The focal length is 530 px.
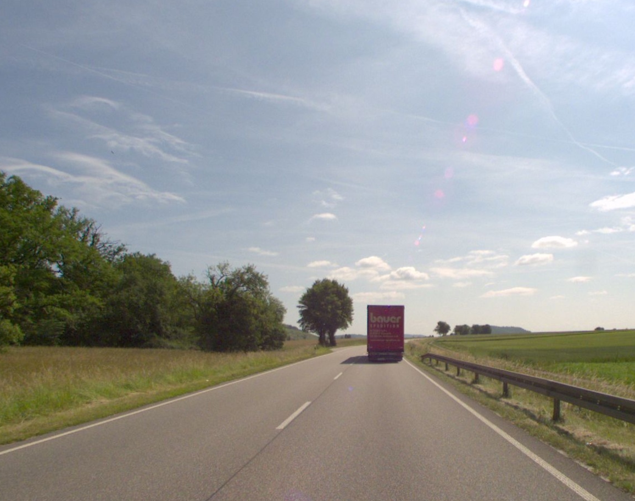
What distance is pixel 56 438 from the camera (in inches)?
360

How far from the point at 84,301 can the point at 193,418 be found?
6857cm

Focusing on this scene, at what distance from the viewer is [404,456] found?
21.5 feet

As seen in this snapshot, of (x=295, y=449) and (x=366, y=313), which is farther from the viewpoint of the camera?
(x=366, y=313)

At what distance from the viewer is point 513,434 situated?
7.90 m

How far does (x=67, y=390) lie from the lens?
1407cm

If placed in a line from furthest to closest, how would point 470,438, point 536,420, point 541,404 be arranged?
1. point 541,404
2. point 536,420
3. point 470,438

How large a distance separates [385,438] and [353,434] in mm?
594

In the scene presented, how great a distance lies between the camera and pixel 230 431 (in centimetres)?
897

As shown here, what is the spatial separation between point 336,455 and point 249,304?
3962 centimetres

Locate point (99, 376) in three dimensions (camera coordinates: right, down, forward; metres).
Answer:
(-7.47, 4.39, 18.90)

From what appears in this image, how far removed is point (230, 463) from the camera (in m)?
6.53

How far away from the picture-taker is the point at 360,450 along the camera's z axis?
7086 millimetres

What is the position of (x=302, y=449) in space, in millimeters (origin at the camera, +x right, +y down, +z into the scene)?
(-189, 2749, 7176)

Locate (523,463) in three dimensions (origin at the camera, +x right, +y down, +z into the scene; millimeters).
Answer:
(2517, 2541, 5950)

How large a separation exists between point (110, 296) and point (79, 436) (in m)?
79.2

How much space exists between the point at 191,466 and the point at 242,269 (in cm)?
4277

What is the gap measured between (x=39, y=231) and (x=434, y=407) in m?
72.6

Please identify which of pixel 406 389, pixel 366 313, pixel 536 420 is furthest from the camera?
pixel 366 313

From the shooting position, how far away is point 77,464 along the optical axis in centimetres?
688

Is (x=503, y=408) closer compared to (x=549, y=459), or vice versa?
(x=549, y=459)

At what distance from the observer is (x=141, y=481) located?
19.1 feet

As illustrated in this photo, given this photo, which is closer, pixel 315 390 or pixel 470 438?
pixel 470 438
